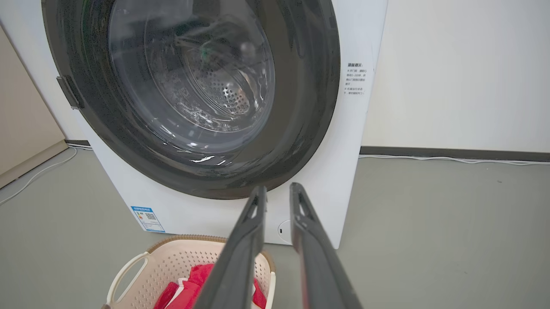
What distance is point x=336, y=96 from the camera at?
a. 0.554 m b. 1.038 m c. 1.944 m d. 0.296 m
d
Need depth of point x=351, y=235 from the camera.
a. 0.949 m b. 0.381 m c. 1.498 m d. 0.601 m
d
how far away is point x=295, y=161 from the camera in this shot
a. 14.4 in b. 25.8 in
a
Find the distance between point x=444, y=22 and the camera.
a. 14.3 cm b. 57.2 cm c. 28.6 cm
b
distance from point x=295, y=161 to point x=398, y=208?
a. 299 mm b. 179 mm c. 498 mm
c
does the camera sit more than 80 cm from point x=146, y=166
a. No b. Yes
a
